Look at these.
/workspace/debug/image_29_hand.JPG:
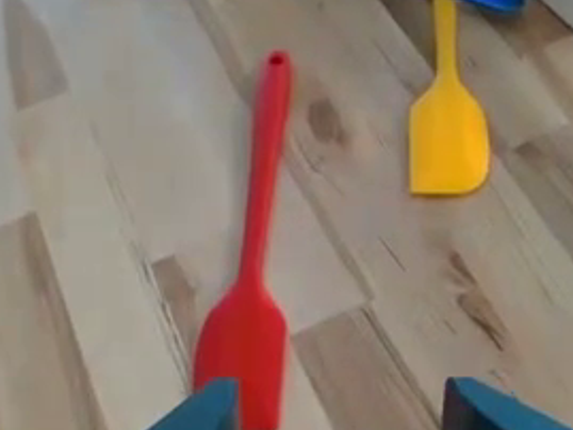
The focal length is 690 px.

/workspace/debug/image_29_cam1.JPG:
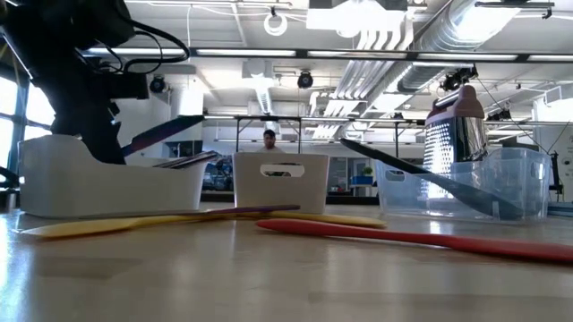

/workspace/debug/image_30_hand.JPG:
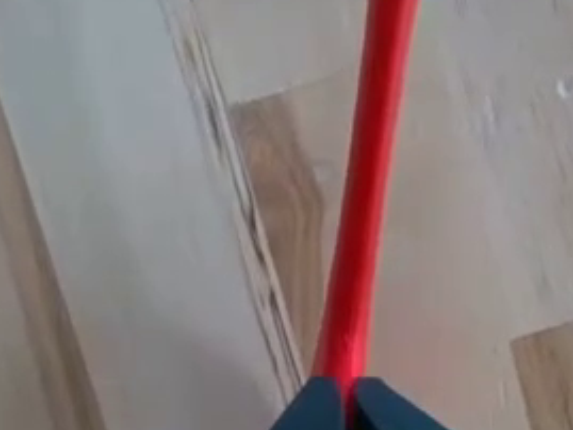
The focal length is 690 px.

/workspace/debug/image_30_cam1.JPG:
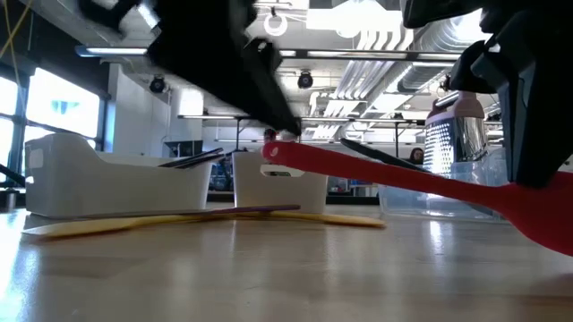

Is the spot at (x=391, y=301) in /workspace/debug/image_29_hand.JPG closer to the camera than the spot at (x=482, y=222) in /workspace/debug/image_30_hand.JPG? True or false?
False

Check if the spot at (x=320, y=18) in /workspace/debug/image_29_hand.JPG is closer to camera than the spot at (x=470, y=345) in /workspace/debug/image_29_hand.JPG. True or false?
False

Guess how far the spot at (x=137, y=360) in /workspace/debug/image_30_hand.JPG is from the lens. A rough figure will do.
6 inches

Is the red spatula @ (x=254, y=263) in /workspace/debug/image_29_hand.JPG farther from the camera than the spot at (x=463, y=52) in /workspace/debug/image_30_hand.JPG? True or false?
True

